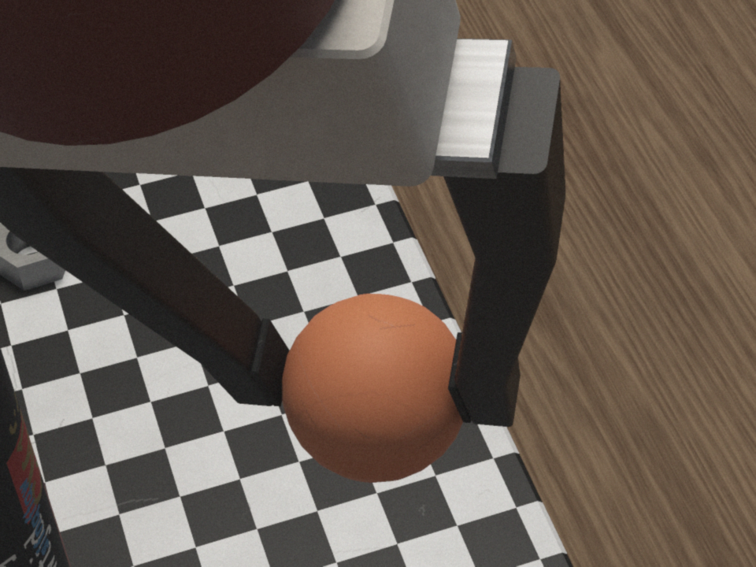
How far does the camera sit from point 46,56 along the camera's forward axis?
7.91 inches

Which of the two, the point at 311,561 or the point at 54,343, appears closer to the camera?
the point at 311,561

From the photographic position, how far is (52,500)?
22.09 inches

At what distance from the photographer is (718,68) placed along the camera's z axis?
5.208ft

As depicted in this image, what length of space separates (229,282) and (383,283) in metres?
0.058

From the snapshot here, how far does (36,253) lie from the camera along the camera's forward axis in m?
0.615

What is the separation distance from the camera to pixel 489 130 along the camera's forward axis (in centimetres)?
25.4

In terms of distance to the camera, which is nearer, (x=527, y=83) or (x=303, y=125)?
(x=303, y=125)

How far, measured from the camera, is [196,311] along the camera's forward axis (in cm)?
34.5

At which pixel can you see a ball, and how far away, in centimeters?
(372, 388), 35.6 centimeters

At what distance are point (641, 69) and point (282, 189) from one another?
995mm

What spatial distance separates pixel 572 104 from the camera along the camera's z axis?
1561 mm

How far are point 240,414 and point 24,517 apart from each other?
0.116 meters

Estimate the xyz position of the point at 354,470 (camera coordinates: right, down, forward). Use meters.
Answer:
(-0.005, 0.041, 0.366)

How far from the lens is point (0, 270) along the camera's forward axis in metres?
0.624

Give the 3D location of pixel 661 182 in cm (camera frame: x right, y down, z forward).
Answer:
(25.5, -9.1, 149.3)

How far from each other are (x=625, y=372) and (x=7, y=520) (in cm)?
93.4

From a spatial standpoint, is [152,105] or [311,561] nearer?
[152,105]
